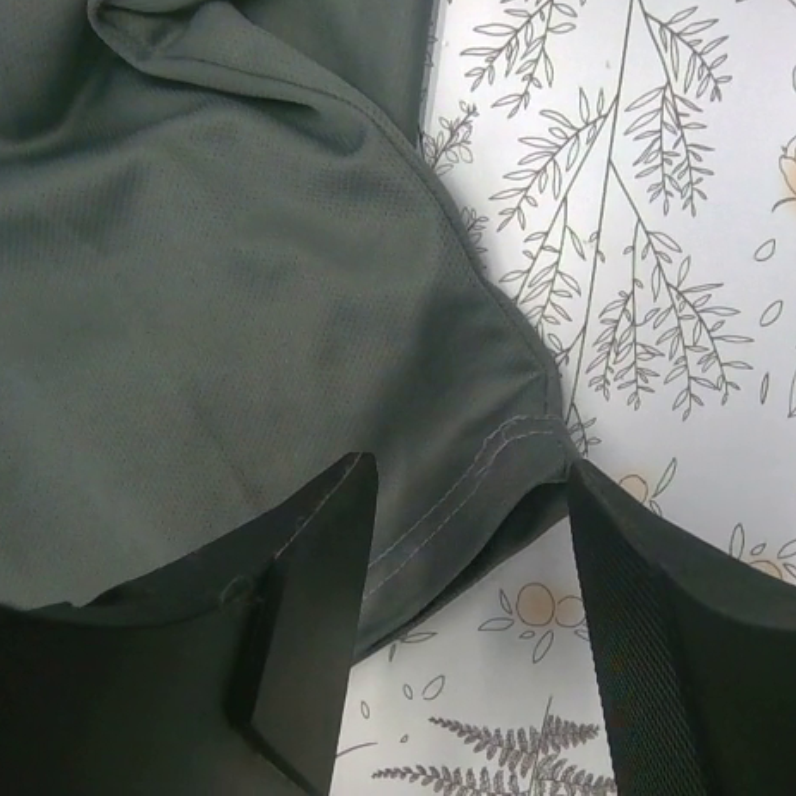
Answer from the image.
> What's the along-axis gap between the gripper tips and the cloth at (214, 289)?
55mm
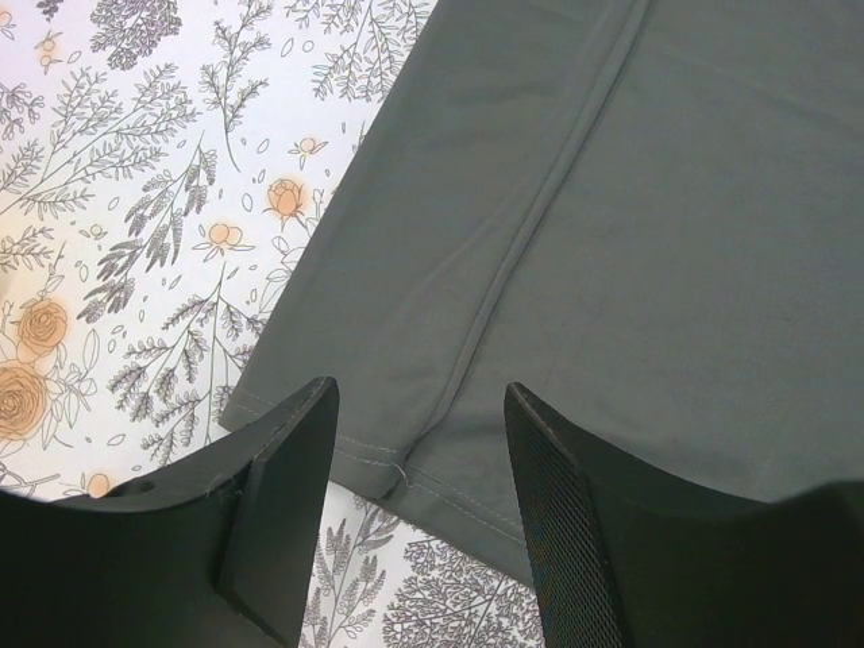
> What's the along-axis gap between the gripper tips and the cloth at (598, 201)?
128mm
